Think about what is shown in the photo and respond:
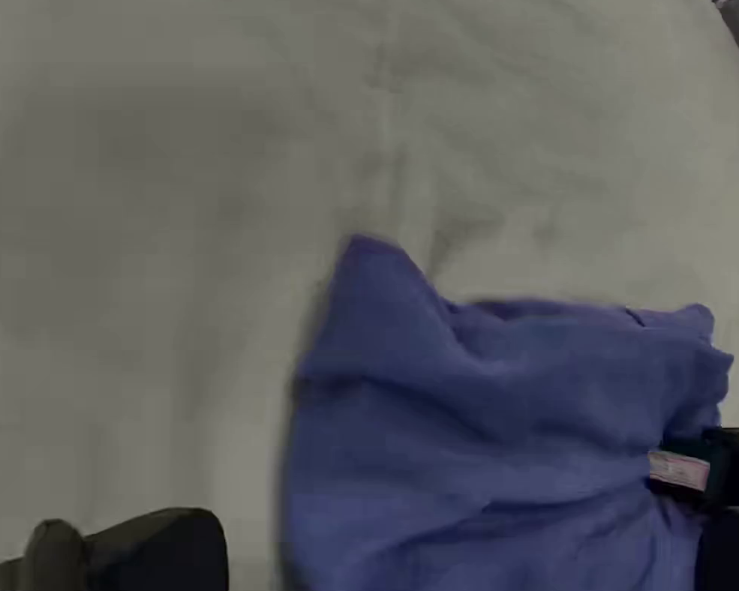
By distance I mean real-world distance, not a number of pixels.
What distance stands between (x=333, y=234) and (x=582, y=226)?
0.463 ft

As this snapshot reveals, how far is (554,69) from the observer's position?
0.234 metres

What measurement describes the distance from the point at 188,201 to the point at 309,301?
1.95 inches

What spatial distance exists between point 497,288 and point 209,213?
11.3 cm

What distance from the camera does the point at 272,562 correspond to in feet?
0.367

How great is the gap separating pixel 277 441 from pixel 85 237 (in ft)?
0.271

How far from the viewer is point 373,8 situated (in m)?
0.179

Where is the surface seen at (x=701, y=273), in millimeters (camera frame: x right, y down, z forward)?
(262, -19, 269)

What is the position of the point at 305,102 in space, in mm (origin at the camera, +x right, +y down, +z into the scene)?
(-26, -73, 153)

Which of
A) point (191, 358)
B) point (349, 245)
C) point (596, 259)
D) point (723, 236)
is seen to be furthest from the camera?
point (723, 236)

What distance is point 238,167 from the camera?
13.6 centimetres

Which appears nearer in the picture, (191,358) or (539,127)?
(191,358)

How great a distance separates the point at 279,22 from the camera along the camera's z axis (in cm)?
15.6

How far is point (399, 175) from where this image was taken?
162mm

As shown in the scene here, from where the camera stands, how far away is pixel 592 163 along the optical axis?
0.226 meters

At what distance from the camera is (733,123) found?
0.454 meters

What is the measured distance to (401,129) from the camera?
16.9 centimetres

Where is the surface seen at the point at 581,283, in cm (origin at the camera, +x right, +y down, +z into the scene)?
(10.5, -0.7, 19.5)

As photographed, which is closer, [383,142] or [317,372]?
[317,372]

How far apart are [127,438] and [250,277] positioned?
5.9 centimetres

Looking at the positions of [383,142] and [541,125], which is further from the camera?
[541,125]

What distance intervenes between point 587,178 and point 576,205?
0.025 metres

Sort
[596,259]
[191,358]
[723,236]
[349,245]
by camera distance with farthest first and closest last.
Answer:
[723,236], [596,259], [349,245], [191,358]
